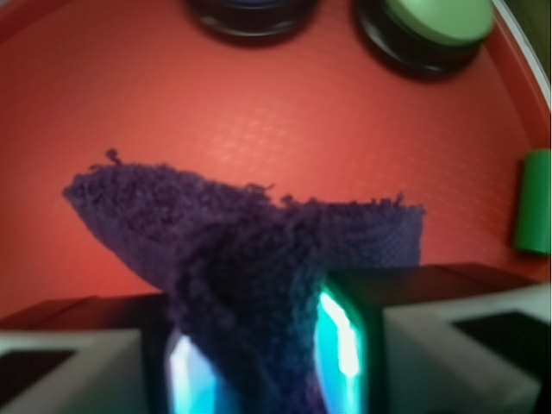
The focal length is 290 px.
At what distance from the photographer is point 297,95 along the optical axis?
0.550 feet

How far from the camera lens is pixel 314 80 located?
0.168 m

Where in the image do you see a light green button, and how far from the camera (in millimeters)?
(427, 25), 139 millimeters

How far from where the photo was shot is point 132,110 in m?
0.164

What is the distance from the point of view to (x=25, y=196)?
16.0 cm

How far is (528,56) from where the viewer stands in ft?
0.544

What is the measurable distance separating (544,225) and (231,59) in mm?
210

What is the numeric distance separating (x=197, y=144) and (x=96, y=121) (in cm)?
6.2

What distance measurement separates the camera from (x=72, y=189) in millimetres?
159

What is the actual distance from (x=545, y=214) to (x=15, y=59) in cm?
34.0

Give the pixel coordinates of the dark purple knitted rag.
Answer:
[251, 251]

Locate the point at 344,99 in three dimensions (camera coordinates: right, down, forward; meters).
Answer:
(0.050, -0.067, 0.169)

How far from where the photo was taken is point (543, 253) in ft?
0.521

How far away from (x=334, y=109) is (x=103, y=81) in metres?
0.140

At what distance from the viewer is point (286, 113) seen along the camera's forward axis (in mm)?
167

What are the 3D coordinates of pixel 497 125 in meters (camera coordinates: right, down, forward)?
(0.154, -0.056, 0.173)
